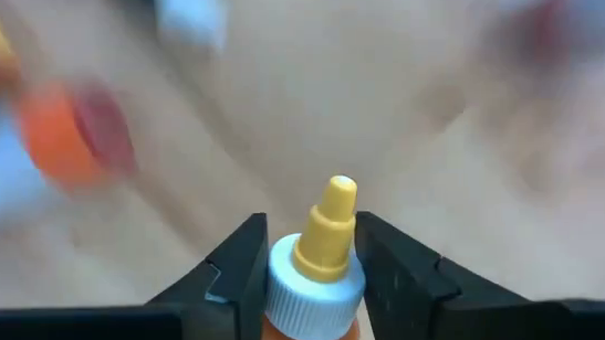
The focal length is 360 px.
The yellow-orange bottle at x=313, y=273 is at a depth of 3.5 inches.
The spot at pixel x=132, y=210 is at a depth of 6.1 inches.
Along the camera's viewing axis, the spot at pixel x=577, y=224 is 7.1 inches out.
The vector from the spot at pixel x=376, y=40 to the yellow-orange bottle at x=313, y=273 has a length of 4.3 inches.
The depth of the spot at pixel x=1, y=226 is 5.9 inches.
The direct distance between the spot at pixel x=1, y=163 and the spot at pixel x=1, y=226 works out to 2.0 inches.
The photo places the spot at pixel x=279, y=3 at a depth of 5.9 inches.
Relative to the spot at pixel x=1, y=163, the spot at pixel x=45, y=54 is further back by 1.0 inches.
